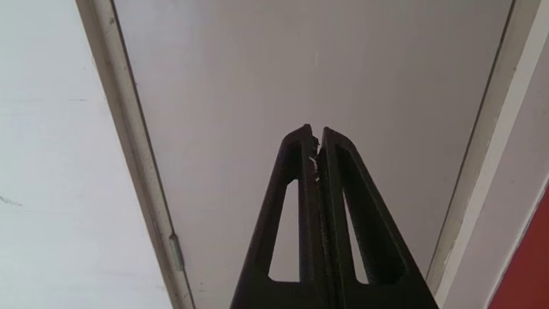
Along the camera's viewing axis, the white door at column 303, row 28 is six hundred twelve millimetres out.
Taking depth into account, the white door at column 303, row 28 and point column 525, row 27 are two hundred eighty-eight millimetres apart.
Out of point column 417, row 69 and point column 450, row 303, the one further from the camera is point column 450, row 303.
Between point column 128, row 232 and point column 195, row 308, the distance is three hundred twenty-four millimetres.
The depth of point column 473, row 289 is nine hundred twenty-four millimetres.
